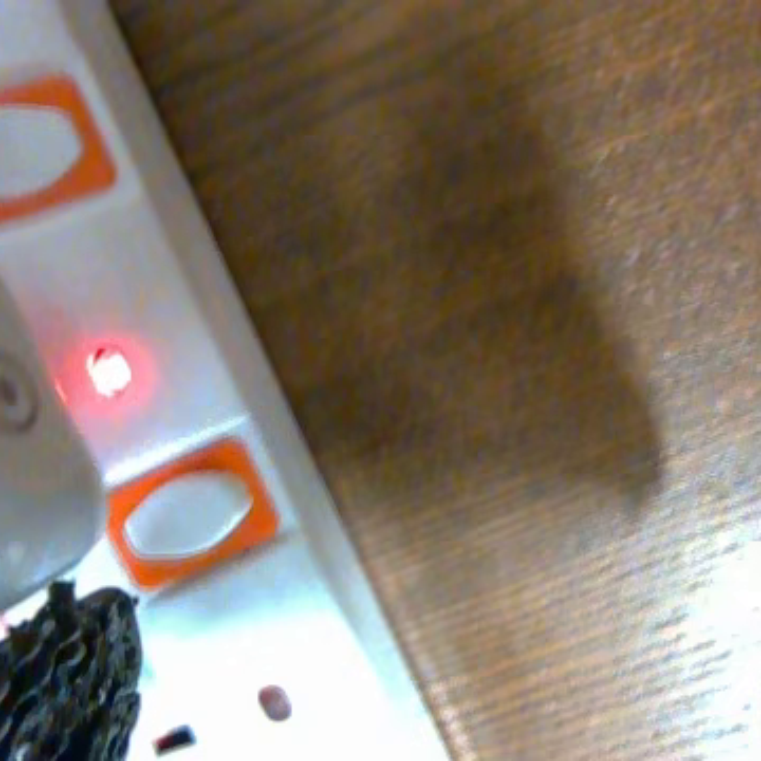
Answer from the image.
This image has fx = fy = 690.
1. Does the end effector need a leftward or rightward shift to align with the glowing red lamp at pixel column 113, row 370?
left
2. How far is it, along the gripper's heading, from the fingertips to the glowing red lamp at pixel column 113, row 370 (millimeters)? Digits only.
14
